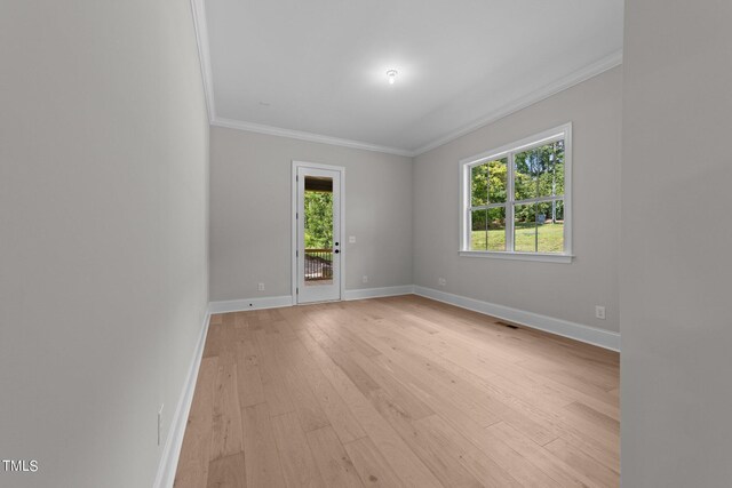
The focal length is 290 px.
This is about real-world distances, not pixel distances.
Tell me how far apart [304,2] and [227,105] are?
2.15 meters

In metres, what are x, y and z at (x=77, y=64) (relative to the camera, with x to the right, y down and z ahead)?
(-0.55, -0.34, 0.55)

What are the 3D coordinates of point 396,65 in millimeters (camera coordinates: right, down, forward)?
(312, -1839, 2977)

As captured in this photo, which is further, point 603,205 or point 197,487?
point 603,205

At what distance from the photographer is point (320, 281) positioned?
5.00 metres

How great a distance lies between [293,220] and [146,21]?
3.79 m

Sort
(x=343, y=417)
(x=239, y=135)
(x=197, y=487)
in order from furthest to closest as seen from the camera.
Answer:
(x=239, y=135) → (x=343, y=417) → (x=197, y=487)

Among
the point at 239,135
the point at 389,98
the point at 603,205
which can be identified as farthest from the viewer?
the point at 239,135

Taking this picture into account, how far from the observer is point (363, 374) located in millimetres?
2301

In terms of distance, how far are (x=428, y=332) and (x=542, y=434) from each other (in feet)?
5.90

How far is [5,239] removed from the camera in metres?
0.36

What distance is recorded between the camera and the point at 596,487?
4.11 feet

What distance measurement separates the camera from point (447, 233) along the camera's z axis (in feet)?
16.2

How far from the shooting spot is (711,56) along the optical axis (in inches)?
26.8

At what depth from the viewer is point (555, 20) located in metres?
2.35

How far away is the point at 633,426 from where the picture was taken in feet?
2.68

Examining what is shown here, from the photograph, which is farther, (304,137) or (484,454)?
(304,137)

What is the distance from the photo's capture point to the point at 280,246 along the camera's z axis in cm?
469

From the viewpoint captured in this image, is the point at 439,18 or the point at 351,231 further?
the point at 351,231

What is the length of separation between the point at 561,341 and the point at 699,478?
107 inches

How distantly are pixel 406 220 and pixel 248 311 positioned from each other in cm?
334

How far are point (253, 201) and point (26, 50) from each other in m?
4.31

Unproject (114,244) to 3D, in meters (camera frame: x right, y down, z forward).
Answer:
(-0.65, 0.00, 0.74)
